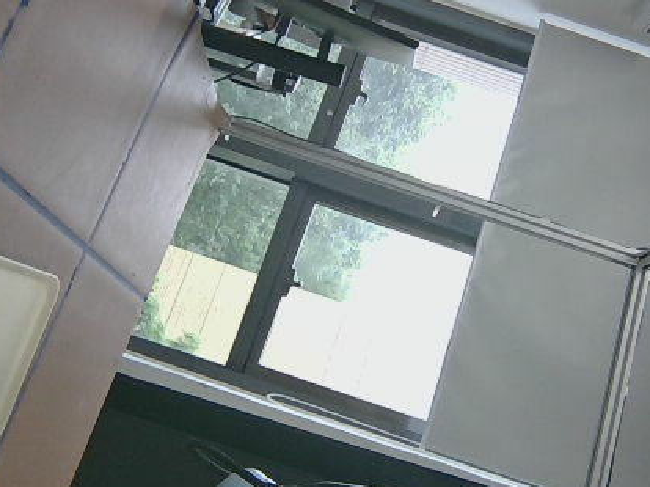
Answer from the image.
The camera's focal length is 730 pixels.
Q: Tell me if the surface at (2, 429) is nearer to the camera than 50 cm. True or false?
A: false
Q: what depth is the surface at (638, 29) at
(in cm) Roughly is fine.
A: 274 cm
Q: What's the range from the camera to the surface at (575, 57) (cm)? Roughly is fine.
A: 288 cm
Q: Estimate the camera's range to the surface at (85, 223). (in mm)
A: 998 mm
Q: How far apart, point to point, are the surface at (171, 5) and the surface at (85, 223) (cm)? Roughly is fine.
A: 33 cm
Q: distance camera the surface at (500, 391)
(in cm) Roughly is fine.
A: 257 cm
